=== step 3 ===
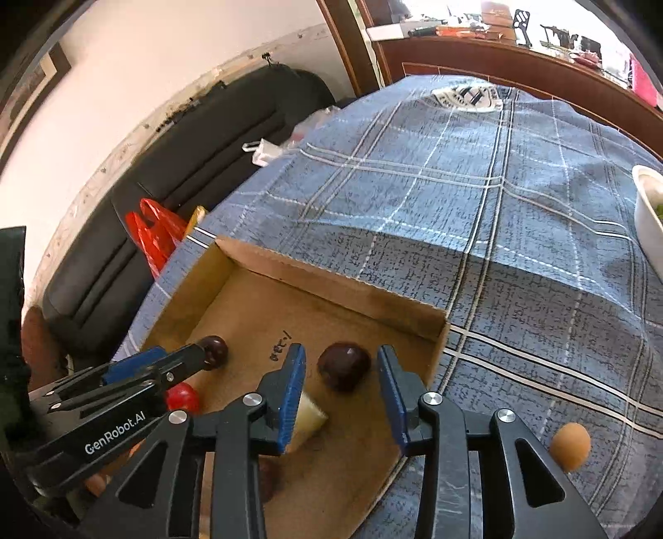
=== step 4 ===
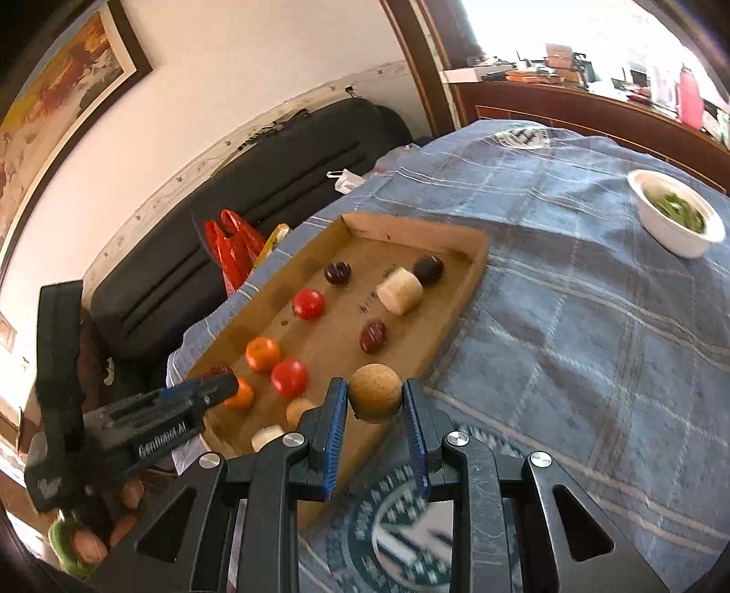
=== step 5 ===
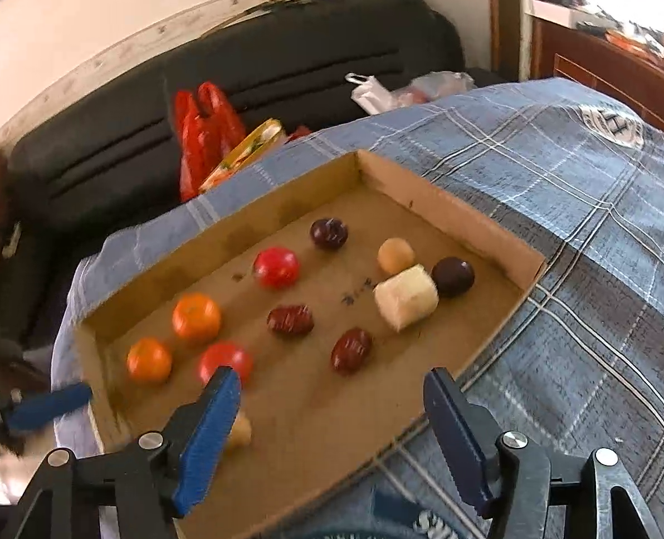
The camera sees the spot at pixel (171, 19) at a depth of 0.933 metres.
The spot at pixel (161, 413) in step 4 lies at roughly 0.109 metres from the camera.
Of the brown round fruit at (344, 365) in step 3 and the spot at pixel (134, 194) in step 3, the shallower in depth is the brown round fruit at (344, 365) in step 3.
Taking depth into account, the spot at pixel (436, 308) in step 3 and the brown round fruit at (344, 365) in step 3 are 0.057 metres apart.
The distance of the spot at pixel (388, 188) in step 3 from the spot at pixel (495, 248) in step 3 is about 0.117 metres.
